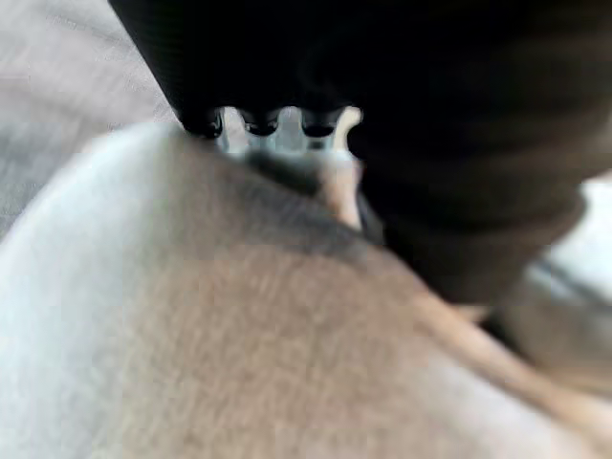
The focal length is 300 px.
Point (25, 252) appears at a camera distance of 7.0 centimetres.
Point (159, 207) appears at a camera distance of 7.2 centimetres.
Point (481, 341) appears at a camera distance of 6.6 centimetres.
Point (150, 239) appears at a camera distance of 6.8 centimetres.
